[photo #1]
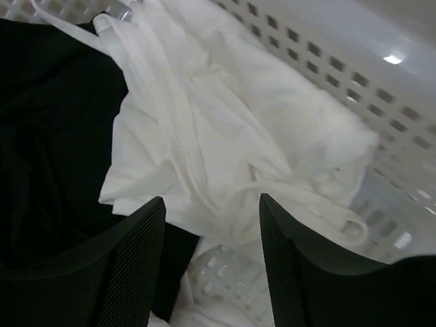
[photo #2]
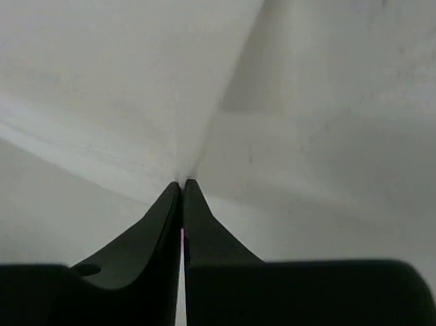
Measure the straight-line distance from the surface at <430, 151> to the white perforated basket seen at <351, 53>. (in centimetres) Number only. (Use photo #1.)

5.9

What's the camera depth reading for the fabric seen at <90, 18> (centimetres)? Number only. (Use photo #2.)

27.9

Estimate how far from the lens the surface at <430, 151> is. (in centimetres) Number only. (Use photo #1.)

13.8

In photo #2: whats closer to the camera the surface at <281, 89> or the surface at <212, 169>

surface at <281, 89>

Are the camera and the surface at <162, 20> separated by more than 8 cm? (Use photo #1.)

Yep.

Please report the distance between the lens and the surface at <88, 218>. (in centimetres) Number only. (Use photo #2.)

31.7

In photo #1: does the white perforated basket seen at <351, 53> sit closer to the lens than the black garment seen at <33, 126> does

Yep.

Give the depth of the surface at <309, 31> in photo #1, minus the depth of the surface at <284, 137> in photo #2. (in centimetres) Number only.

-8.1

